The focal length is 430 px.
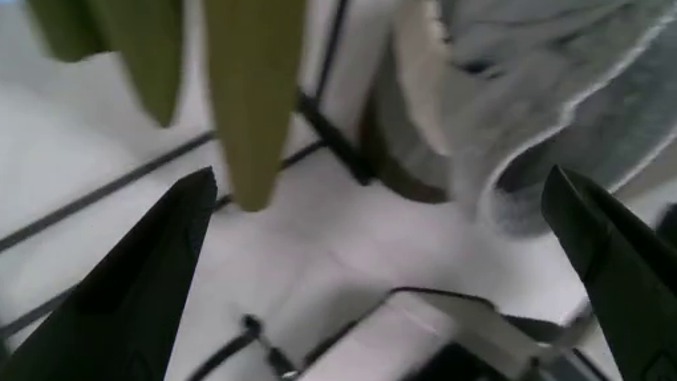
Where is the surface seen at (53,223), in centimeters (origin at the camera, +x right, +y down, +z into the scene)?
(-53.0, 6.2, 80.6)

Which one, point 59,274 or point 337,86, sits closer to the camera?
point 59,274

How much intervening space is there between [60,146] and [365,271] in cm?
66.8

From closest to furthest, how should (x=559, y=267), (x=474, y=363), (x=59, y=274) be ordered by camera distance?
(x=474, y=363), (x=59, y=274), (x=559, y=267)

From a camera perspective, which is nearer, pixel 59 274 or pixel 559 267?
pixel 59 274

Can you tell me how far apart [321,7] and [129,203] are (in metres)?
0.70

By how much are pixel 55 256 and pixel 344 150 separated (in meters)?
0.60

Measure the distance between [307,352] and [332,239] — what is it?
0.23 meters

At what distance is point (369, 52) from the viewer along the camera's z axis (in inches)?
44.22

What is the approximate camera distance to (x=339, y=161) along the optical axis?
982 mm

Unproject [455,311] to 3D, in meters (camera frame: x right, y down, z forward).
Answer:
(0.174, 0.178, 0.632)

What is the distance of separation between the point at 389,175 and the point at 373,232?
5.08 inches

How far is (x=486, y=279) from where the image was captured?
930 mm

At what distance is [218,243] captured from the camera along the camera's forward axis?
0.86 metres

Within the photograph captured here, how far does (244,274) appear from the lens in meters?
0.85

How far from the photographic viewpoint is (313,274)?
87.2 cm

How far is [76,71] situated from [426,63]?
0.78 metres

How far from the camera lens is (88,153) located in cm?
87.4

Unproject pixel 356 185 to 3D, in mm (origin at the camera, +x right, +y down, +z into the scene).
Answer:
(42, -12, 969)

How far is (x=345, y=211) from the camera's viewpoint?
0.94 meters

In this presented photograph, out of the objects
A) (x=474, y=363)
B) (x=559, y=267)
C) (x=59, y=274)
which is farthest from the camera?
(x=559, y=267)

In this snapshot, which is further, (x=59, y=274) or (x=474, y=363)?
(x=59, y=274)

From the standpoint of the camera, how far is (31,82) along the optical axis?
2.988 feet
